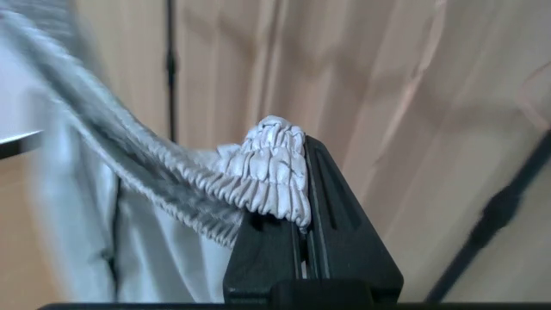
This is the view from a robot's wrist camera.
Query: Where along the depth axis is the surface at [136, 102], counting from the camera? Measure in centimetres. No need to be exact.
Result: approx. 113 cm
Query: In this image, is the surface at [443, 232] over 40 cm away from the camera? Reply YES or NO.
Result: YES
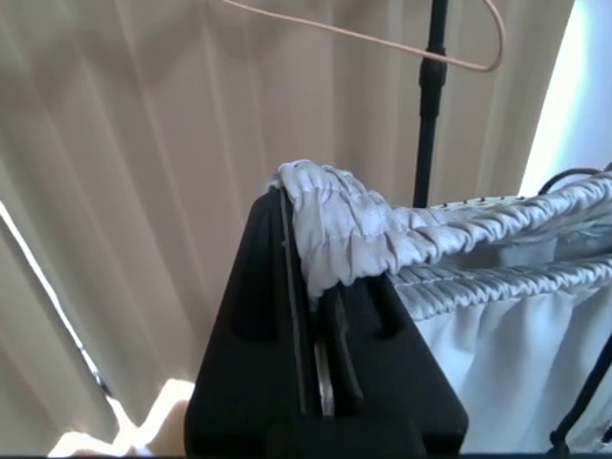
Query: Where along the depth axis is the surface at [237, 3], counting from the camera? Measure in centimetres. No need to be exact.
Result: approx. 68 cm
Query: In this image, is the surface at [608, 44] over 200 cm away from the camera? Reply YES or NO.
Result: NO
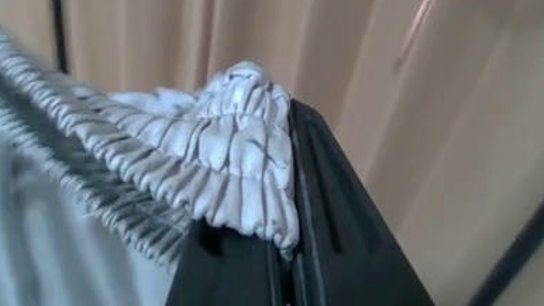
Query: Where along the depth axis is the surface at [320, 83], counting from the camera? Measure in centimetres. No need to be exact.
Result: approx. 82 cm
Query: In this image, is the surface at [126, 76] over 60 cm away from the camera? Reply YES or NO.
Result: YES
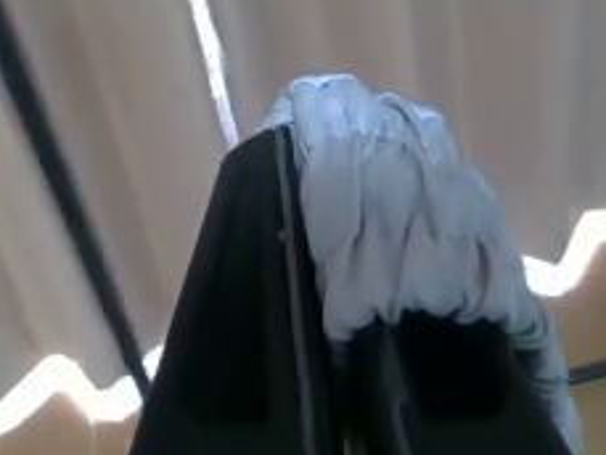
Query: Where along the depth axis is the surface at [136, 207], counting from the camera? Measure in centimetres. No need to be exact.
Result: approx. 101 cm
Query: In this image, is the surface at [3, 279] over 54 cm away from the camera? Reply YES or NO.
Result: YES
